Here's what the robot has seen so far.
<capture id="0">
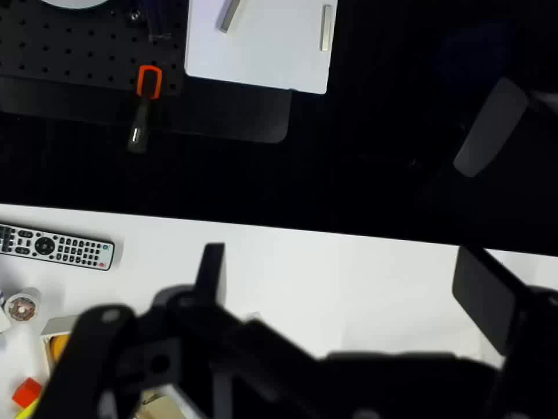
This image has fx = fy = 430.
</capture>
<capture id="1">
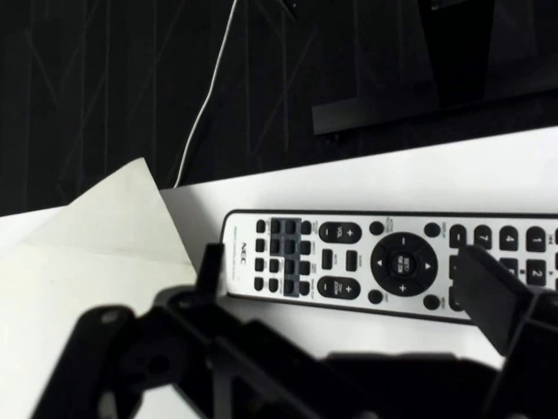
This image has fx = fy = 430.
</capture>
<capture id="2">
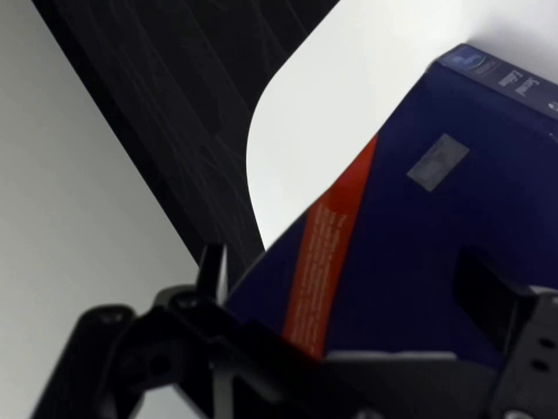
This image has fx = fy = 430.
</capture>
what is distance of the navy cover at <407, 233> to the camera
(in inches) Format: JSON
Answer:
{"value_in": 6.9}
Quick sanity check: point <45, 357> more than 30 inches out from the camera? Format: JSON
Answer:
{"value": true}
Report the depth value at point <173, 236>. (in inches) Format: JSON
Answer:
{"value_in": 87.5}
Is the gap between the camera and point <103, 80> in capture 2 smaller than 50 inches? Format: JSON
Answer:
{"value": false}
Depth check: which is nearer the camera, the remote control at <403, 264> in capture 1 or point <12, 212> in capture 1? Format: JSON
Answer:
{"value": "remote control at <403, 264> in capture 1"}
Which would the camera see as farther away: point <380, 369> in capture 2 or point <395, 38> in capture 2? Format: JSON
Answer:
{"value": "point <395, 38> in capture 2"}
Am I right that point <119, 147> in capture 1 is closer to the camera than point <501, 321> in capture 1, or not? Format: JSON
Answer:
{"value": false}
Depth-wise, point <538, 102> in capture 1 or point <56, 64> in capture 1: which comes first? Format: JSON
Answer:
{"value": "point <538, 102> in capture 1"}
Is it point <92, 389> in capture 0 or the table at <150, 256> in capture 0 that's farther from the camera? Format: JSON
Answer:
{"value": "table at <150, 256> in capture 0"}
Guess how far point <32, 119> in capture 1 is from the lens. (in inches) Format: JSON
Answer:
{"value_in": 55.9}
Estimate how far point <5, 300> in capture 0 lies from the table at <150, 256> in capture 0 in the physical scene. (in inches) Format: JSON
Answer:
{"value_in": 9.3}
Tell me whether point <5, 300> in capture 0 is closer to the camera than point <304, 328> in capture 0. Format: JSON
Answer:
{"value": true}
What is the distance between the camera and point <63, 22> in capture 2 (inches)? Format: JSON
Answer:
{"value_in": 81.1}
